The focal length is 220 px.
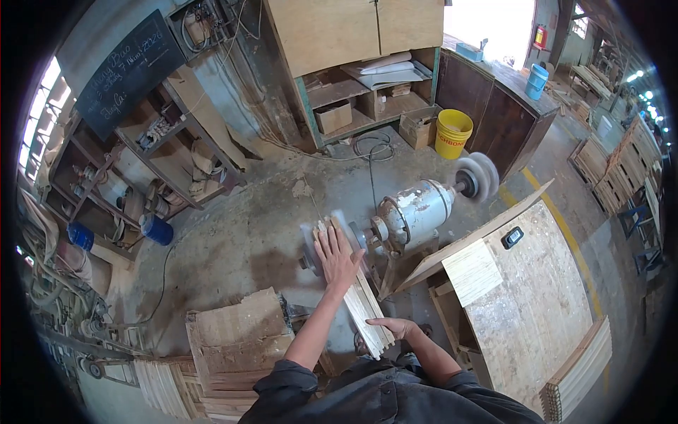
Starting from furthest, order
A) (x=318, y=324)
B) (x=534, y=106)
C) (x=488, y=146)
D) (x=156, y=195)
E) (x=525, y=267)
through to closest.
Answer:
(x=156, y=195), (x=488, y=146), (x=534, y=106), (x=525, y=267), (x=318, y=324)

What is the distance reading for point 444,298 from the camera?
1106 millimetres

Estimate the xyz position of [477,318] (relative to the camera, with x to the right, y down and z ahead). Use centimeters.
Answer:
(42.5, 36.1, 53.6)

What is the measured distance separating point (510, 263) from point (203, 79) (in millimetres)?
2501

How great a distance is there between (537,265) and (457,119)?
1546 mm

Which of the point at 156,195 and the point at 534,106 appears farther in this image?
the point at 156,195

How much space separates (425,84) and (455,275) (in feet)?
6.10

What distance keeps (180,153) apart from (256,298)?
5.542 feet

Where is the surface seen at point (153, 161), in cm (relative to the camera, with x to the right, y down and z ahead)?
(-155.8, -36.9, 121.6)

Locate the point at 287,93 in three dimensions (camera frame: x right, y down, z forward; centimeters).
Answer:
(-49.3, -97.0, 164.8)

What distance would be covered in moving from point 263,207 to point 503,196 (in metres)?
2.16

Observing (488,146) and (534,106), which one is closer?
(534,106)

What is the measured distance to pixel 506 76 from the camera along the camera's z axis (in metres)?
1.14

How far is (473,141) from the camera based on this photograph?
1.67 m

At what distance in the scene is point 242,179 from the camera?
1874mm

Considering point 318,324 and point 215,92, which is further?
point 215,92

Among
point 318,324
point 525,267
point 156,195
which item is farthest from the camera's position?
point 156,195

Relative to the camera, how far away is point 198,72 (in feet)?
4.46

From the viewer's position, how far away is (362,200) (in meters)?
1.71

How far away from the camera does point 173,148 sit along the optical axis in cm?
144.7

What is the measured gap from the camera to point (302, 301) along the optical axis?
1.39 metres

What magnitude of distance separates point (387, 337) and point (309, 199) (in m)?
1.42

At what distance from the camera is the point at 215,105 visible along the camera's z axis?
1693mm
